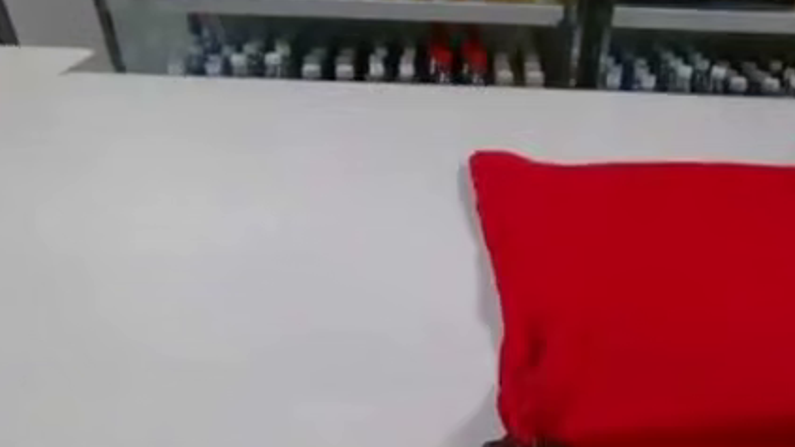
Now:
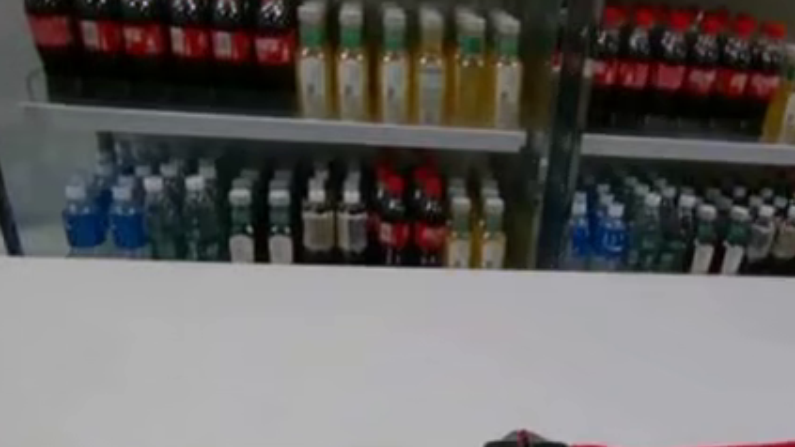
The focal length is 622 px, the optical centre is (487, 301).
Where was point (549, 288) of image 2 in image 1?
[536, 99]
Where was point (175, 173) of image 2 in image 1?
[256, 51]
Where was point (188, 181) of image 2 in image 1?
[267, 57]
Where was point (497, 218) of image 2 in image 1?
hidden
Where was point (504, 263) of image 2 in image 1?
hidden
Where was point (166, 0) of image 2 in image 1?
out of view
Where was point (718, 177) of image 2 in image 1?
[756, 52]
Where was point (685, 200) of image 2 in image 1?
[716, 71]
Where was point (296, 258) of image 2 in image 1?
hidden
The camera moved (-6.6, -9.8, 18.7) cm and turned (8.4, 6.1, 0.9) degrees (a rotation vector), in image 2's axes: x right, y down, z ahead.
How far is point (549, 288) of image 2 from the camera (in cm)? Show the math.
Same point in image 1: (536, 99)
Lens distortion: small
Corrected for the turn = (536, 99) rotated by (-8.4, -6.1, -0.9) degrees = (467, 196)
Shift in y = 196 − 288 = -92 px
Pixels from centre = 196 − 301 = -105 px
Depth = (focal length × move down − pixels from centre × move ahead) / shift = (622 × (-9.8) − (-105) × 18.7) / (-92) = (-6095.6 − (-1963.5)) / (-92) = -4132.1 / (-92) = 44.9 cm
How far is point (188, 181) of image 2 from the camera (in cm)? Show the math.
Same point in image 1: (267, 57)
Lens distortion: small
Corrected for the turn = (267, 57) rotated by (-8.4, -6.1, -0.9) degrees = (198, 153)
Shift in y = 153 − 181 = -28 px
Pixels from centre = 153 − 301 = -148 px
Depth = (focal length × move down − pixels from centre × move ahead) / shift = (622 × (-9.8) − (-148) × 18.7) / (-28) = (-6095.6 − (-2767.6)) / (-28) = -3328 / (-28) = 118.9 cm
